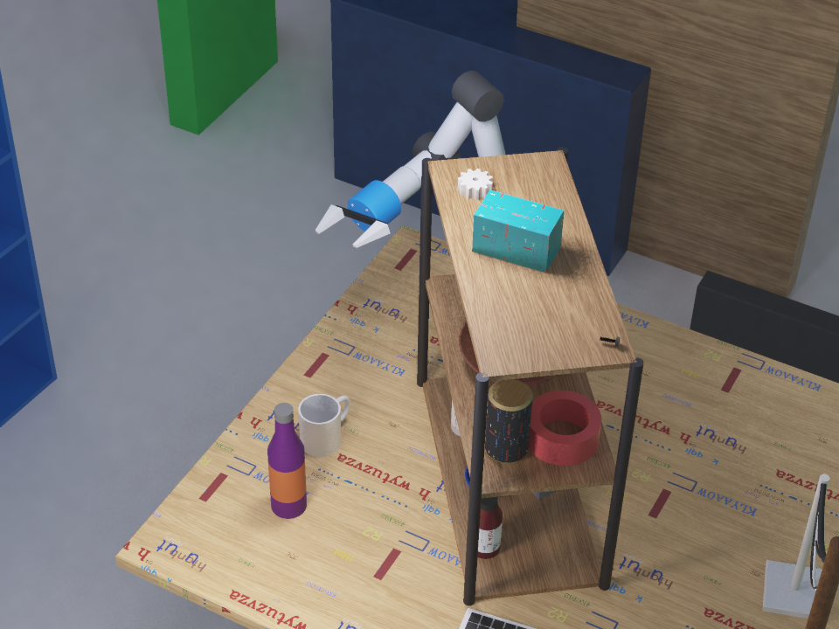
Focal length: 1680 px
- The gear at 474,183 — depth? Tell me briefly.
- Roughly 2.61 metres from the viewpoint.
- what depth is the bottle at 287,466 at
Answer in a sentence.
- It's about 2.70 metres away.
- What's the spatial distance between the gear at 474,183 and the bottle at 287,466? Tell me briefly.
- Around 0.55 metres.
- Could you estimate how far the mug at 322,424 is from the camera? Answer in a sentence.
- The mug at 322,424 sits about 2.84 metres away.
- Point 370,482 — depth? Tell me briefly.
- 2.85 metres.
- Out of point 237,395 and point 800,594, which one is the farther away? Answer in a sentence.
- Point 237,395 is the more distant one.
